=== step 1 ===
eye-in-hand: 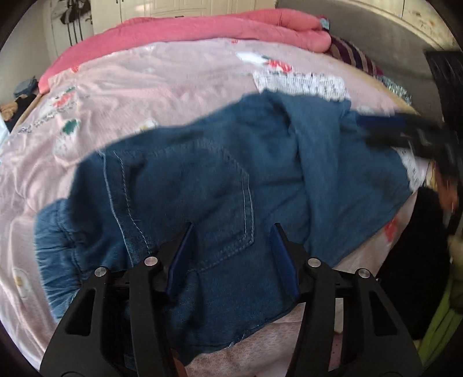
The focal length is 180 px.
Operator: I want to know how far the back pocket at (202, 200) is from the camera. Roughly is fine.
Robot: 125 mm.
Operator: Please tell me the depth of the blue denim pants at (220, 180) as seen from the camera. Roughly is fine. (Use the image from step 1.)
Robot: 135 mm.
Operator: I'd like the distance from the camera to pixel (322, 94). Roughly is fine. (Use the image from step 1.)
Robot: 309 mm.
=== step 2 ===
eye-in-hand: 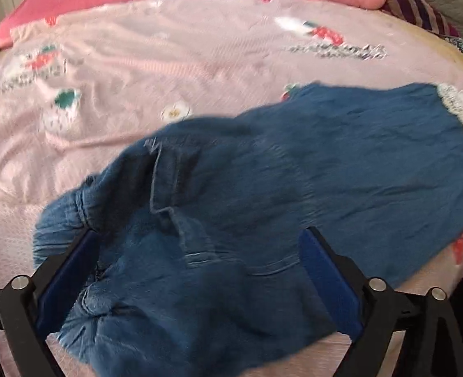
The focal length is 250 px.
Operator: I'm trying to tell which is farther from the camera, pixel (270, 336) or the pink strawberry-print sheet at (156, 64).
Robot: The pink strawberry-print sheet at (156, 64).
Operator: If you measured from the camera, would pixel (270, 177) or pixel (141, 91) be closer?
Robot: Pixel (270, 177).
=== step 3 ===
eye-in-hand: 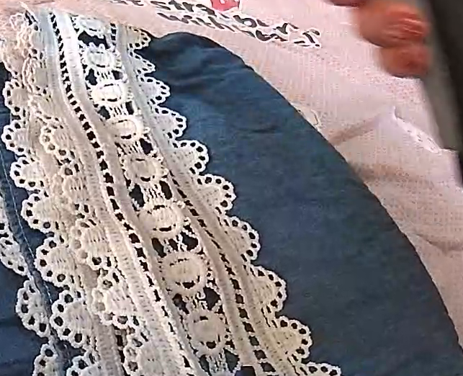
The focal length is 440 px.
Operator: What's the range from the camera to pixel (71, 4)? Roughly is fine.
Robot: 340 mm.
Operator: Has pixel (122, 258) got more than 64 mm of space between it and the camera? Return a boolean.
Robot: True
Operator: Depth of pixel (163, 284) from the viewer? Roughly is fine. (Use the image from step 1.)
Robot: 61 mm.
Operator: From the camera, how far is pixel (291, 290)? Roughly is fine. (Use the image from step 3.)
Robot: 165 mm.
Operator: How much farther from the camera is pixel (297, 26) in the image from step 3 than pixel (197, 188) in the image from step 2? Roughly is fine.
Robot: 350 mm.
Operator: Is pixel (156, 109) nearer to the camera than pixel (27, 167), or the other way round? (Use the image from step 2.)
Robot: Pixel (27, 167).
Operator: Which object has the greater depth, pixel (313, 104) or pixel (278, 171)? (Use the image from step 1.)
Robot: Pixel (313, 104).
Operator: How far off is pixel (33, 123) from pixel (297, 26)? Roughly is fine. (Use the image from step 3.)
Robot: 417 mm.
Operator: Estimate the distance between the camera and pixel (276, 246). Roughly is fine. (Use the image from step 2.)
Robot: 159 mm.
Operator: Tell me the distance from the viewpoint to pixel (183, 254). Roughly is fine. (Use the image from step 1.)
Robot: 84 mm.
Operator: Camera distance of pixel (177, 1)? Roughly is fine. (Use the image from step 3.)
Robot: 430 mm.
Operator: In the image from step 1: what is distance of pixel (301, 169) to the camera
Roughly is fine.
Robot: 157 mm.
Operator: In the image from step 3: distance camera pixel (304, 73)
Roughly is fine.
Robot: 396 mm.
